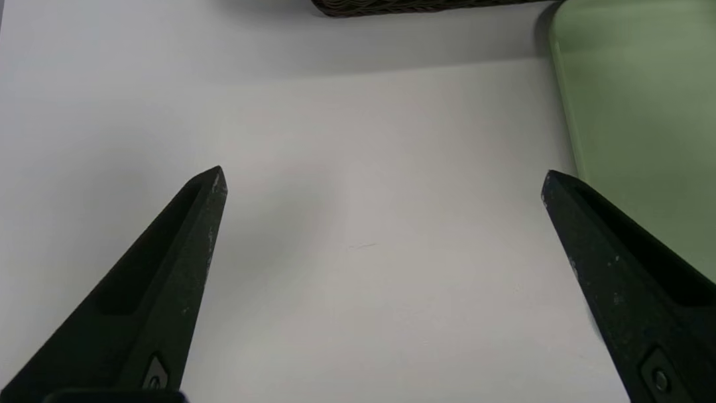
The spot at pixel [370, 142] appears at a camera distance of 12 inches.
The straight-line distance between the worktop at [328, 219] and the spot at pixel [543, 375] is 7 inches.
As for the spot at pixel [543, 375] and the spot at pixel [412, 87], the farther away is the spot at pixel [412, 87].
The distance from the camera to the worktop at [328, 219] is 12 inches.
